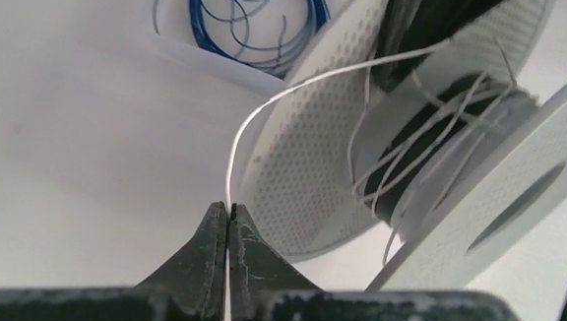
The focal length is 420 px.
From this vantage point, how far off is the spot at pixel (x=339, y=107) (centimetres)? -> 17.1
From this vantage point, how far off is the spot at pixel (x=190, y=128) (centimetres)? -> 39.4
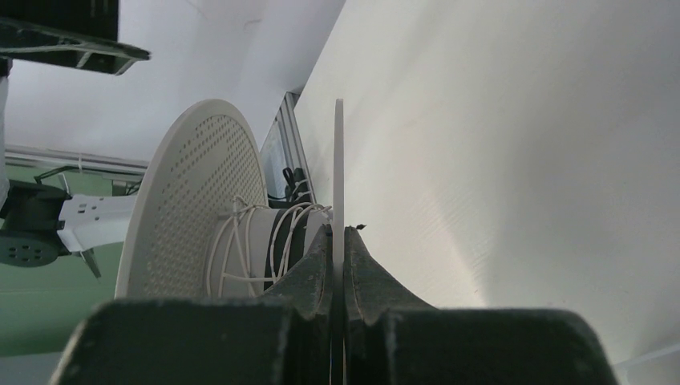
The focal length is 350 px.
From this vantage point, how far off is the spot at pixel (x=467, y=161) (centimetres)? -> 31.9
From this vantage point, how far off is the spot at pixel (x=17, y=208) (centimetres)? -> 42.7
